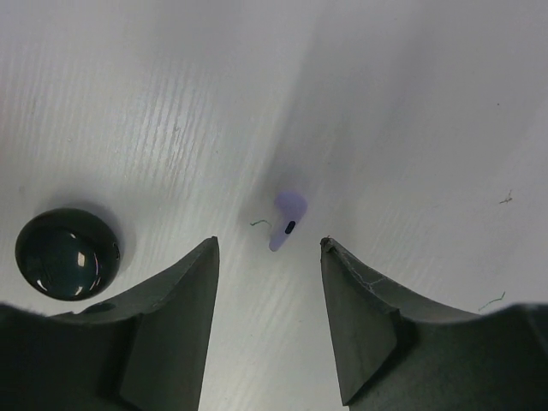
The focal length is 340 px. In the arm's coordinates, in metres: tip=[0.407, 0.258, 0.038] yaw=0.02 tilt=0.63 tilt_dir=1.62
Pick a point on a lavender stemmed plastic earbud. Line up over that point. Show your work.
Lavender stemmed plastic earbud: pixel (292, 205)
Where the gripper would land: (271, 226)
Error right in the picture ~ 0.010 m
Error up in the picture ~ 0.013 m
Picture right, in the arm's axes = (cos(yaw), sin(yaw)) = (cos(0.02), sin(0.02)) = (1.000, 0.020)
Picture up, in the arm's axes = (-sin(yaw), cos(yaw)) = (-0.020, 1.000)
Move = error right * picture right + error up * picture up = 0.010 * (1.000, 0.020) + 0.013 * (-0.020, 1.000) = (0.010, 0.013) m
Goal = tip + move = (0.407, 0.258) + (0.010, 0.013) = (0.417, 0.271) m
Length of the move = sqrt(0.010**2 + 0.013**2) = 0.016 m
Lined up before the move (within 0.02 m)? 0.016 < 0.02, so yes
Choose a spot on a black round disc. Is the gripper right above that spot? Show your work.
Black round disc: pixel (67, 253)
Where the gripper would land: (271, 226)
Error right in the picture ~ -0.098 m
Error up in the picture ~ -0.008 m
Picture right, in the arm's axes = (cos(yaw), sin(yaw)) = (cos(0.02), sin(0.02)) = (1.000, 0.020)
Picture up, in the arm's axes = (-sin(yaw), cos(yaw)) = (-0.020, 1.000)
Move = error right * picture right + error up * picture up = -0.098 * (1.000, 0.020) + (-0.008) * (-0.020, 1.000) = (-0.098, -0.010) m
Goal = tip + move = (0.407, 0.258) + (-0.098, -0.010) = (0.309, 0.248) m
Length of the move = sqrt((-0.098)**2 + (-0.010)**2) = 0.099 m
Lined up (within 0.02 m)? 0.099 >= 0.02, so no
